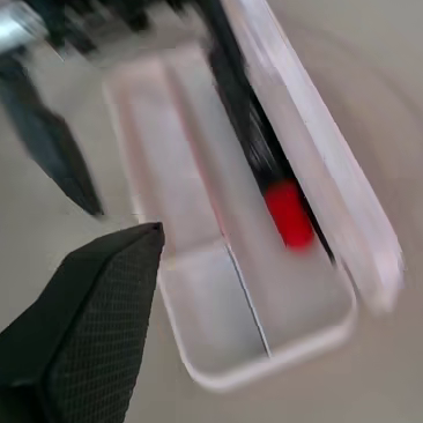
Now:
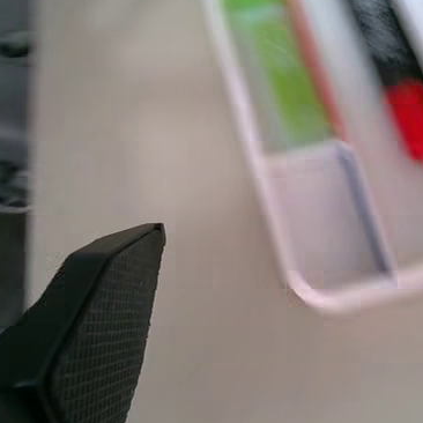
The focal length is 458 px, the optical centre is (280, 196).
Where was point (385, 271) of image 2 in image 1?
[264, 352]
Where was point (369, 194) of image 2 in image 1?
[251, 286]
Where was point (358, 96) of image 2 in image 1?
[242, 201]
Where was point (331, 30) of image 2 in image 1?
[219, 146]
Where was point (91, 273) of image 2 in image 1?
on the gripper
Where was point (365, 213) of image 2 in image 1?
[249, 303]
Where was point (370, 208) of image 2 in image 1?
[253, 298]
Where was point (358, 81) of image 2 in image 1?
[242, 189]
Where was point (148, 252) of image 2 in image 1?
on the gripper
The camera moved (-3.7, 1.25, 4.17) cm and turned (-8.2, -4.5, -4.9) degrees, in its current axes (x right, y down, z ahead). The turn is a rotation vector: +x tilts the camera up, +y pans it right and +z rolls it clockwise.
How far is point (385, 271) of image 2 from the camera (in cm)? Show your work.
Same point in image 1: (264, 352)
Lens distortion: small
With the camera's turn undone = (264, 352) rotated by (8.2, 4.5, 4.9) degrees = (290, 281)
Shift in x = 290 − 385 = -95 px
Pixels from centre = 290 − 280 = 10 px
Depth = (focal length × move right − pixels from centre × move ahead) ÷ shift = (458 × (-3.7) − 10 × 4.17) ÷ (-95) = (-1694.6 − 41.7) ÷ (-95) = -1736.3 ÷ (-95) = 18.3 cm
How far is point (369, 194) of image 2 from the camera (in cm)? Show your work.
Same point in image 1: (251, 286)
Lens distortion: small
With the camera's turn undone = (251, 286) rotated by (8.2, 4.5, 4.9) degrees = (283, 218)
Shift in x = 283 − 369 = -86 px
Pixels from centre = 283 − 280 = 3 px
Depth = (focal length × move right − pixels from centre × move ahead) ÷ shift = (458 × (-3.7) − 3 × 4.17) ÷ (-86) = (-1694.6 − 12.51) ÷ (-86) = -1707.11 ÷ (-86) = 19.9 cm
